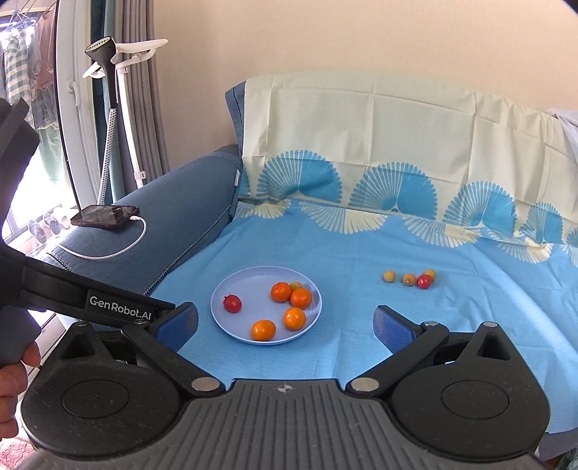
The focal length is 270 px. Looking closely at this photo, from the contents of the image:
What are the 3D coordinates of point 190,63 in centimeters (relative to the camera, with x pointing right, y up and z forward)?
(-39.0, 73.0, 87.7)

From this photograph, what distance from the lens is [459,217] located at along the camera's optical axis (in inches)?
27.43

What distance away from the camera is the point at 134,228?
44.1 cm

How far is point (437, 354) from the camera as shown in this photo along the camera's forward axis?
75 millimetres

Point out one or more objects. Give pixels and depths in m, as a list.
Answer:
- garment steamer stand [108, 72]: 0.607 m
- phone [107, 216]: 0.436 m
- red fruit [232, 303]: 0.461 m
- pale blue plate [253, 282]: 0.528 m

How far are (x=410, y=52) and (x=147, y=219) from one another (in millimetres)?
887

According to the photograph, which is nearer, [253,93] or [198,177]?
[198,177]

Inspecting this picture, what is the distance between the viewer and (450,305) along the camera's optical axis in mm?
455

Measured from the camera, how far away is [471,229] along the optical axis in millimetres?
670

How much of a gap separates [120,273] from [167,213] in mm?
183

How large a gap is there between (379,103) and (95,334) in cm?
80.2

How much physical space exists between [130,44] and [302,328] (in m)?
0.914

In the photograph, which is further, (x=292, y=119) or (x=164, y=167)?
(x=164, y=167)

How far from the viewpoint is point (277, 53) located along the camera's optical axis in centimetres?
78.1

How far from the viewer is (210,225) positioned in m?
0.683

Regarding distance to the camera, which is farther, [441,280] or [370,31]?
[370,31]

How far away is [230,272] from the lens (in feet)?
1.859

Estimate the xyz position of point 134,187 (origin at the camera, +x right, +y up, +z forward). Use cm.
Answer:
(-58.4, 21.2, 91.1)
